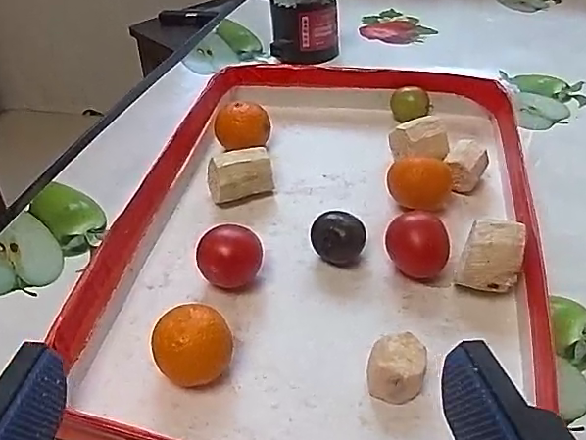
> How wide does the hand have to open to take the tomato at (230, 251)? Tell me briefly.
It measures about 32 mm.
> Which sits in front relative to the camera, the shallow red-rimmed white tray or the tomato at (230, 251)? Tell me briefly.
The shallow red-rimmed white tray is closer to the camera.
